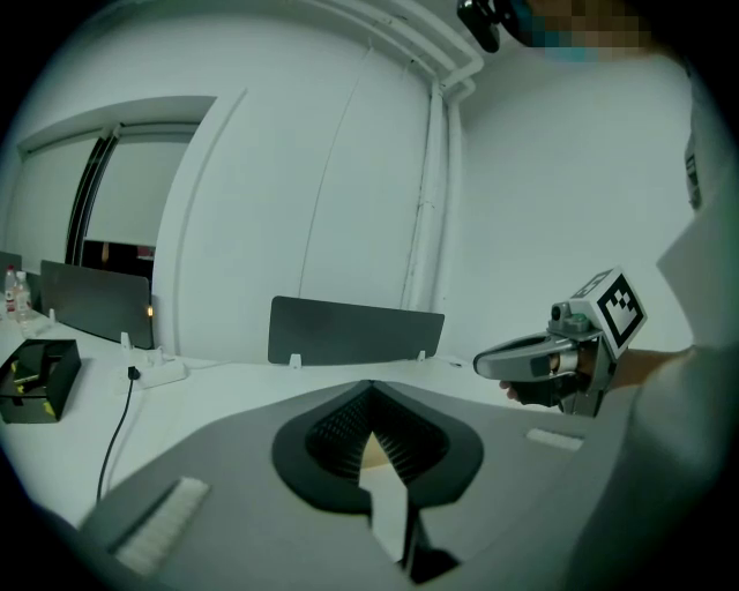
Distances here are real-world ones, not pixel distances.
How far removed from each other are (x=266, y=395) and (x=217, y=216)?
61.7cm

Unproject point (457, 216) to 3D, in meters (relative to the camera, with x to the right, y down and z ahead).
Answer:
(0.534, -0.468, 0.931)

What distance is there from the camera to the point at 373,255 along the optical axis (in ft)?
2.61

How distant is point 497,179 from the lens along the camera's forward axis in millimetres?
872

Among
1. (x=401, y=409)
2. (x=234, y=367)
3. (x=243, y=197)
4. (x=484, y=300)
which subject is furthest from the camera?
(x=484, y=300)

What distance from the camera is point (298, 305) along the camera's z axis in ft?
1.78

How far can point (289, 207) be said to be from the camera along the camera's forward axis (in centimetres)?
59.5

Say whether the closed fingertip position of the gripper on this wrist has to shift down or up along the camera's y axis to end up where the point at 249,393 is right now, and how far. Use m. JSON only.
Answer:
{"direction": "down", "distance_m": 0.216}

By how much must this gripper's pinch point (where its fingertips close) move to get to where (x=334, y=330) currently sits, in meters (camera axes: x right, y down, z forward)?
(-0.133, 0.079, 0.505)

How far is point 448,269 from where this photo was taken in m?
0.93

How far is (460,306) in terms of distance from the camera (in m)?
1.02

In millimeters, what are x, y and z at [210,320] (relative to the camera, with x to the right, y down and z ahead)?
(-578, 96, 506)

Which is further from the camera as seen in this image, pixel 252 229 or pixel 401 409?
pixel 252 229

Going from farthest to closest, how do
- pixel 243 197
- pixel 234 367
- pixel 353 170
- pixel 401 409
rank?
pixel 353 170
pixel 243 197
pixel 234 367
pixel 401 409

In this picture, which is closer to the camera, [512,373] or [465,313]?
[512,373]

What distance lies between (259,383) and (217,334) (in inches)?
11.01

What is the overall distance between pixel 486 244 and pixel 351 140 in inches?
36.98

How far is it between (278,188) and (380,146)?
22.24 inches

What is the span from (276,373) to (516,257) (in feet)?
4.04

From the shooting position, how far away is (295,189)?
23.39 inches

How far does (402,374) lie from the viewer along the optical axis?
0.68 meters

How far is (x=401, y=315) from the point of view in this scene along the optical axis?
73.9 centimetres

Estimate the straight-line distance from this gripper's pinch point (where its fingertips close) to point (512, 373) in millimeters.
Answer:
144

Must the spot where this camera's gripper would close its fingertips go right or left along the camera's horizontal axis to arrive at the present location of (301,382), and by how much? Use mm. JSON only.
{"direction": "left", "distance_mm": 221}

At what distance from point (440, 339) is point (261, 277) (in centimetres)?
104.7

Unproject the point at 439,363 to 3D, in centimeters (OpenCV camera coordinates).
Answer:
(37.5, 36.7, 85.5)

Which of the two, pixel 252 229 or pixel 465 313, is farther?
pixel 465 313
